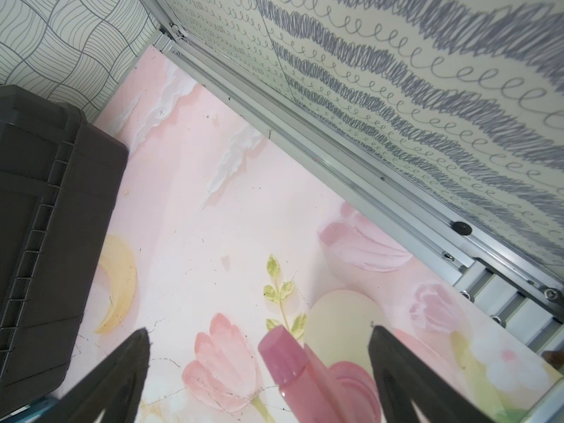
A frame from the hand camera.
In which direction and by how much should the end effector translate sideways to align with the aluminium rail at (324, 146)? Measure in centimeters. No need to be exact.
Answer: 9cm to the right
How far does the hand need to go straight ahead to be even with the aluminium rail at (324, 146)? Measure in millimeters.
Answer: 271mm
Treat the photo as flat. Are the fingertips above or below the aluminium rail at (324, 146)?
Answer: below
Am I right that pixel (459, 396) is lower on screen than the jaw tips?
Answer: yes
